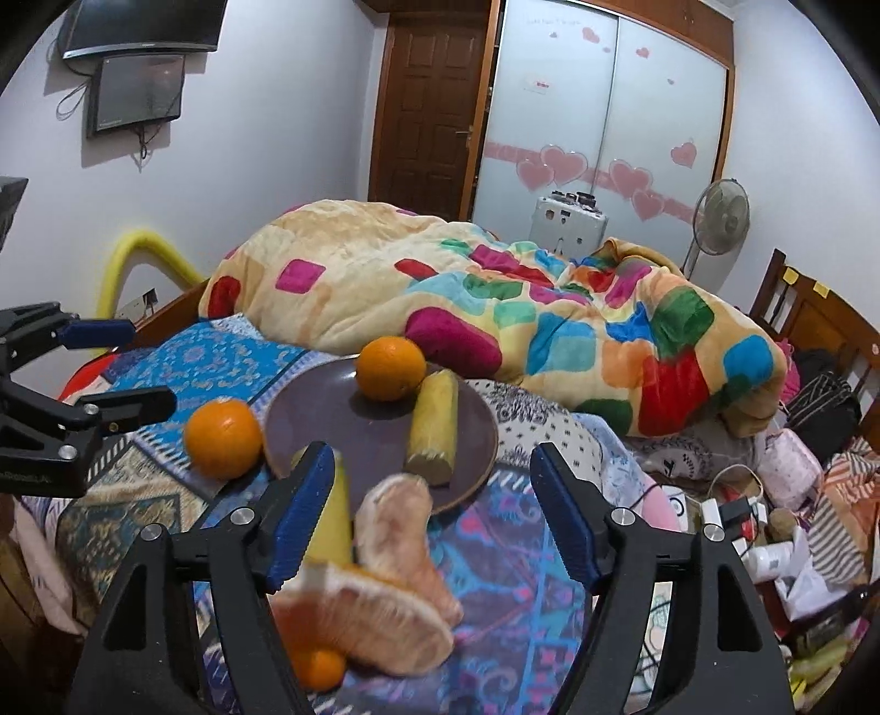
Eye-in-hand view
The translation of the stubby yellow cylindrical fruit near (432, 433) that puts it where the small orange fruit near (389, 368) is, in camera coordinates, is 3.7 centimeters to the left, 4.6 centimeters up and 5.0 centimeters forward.
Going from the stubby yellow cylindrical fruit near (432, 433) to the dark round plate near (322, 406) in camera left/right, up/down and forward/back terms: 10.1 centimeters to the left, 1.2 centimeters up and 5.7 centimeters forward.
